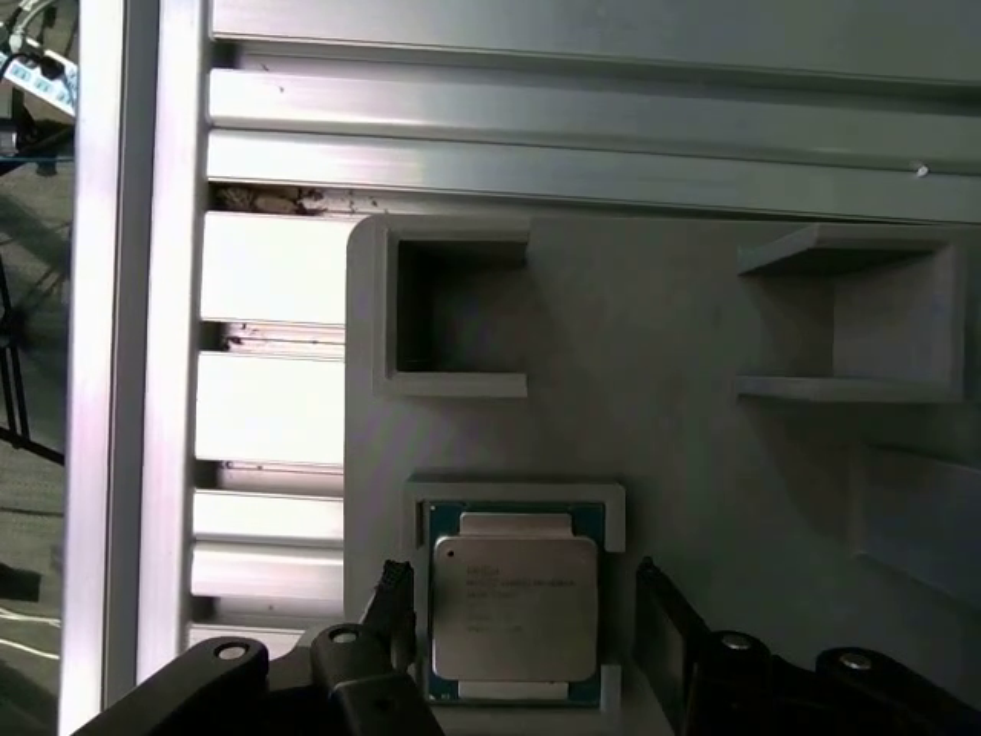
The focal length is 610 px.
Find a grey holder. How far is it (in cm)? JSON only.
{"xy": [891, 276], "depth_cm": 14.3}
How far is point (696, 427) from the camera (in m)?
0.167
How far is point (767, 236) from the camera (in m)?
0.166
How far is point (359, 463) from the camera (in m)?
0.167
